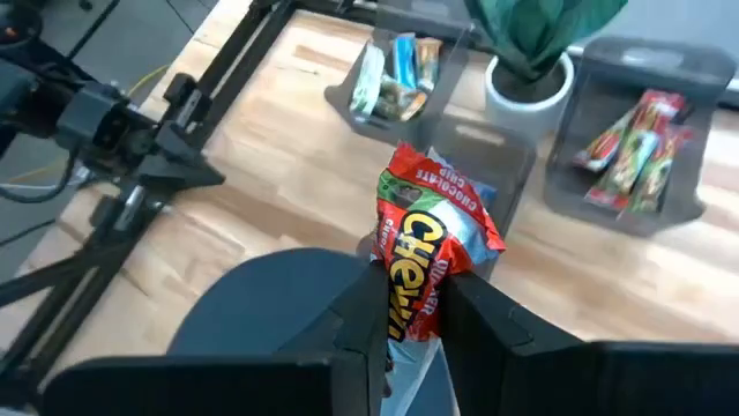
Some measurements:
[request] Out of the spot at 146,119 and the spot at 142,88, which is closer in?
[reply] the spot at 146,119
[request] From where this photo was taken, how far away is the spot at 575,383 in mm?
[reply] about 43 mm
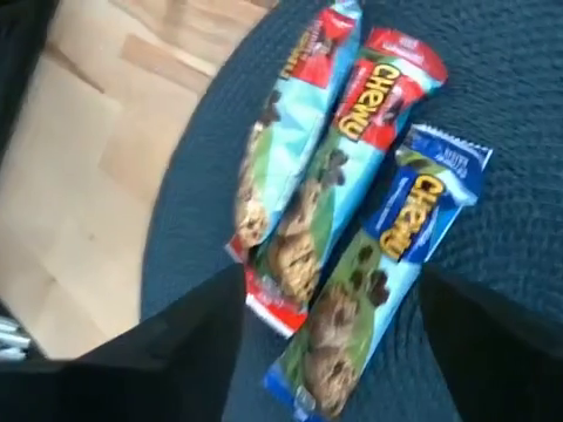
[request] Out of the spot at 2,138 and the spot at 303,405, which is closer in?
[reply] the spot at 303,405
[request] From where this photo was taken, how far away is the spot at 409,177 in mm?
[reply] about 144 mm
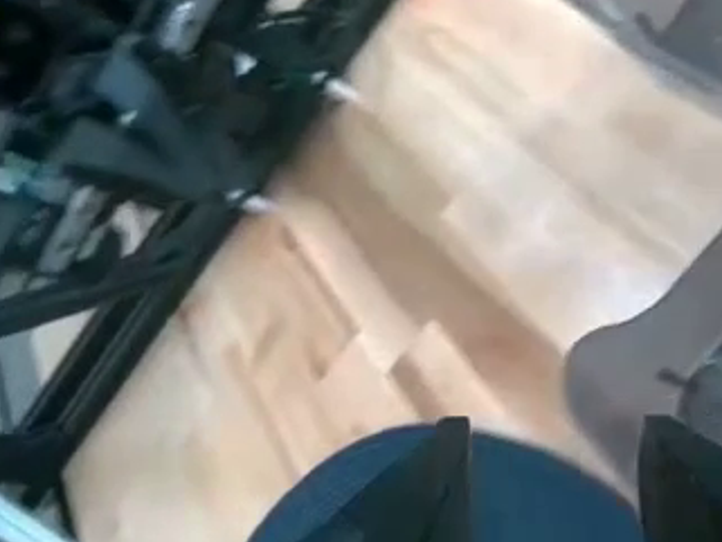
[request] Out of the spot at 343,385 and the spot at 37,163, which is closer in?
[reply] the spot at 37,163
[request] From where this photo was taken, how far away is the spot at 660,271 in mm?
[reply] about 328 mm
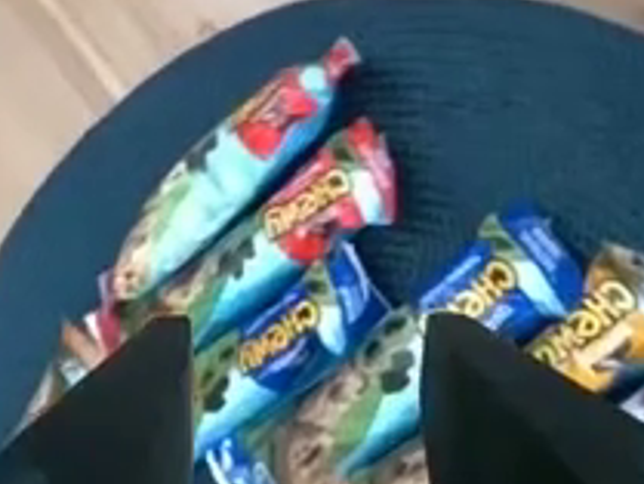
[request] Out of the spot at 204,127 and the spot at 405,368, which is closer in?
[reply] the spot at 405,368
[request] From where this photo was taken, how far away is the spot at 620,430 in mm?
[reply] about 80 mm
